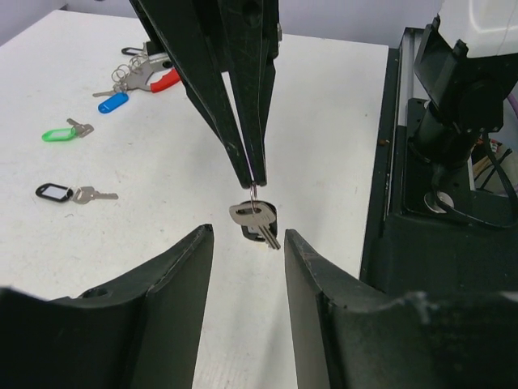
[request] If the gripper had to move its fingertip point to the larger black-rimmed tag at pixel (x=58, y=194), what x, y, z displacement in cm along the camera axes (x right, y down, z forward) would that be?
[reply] (-22.9, -2.2, 22.3)
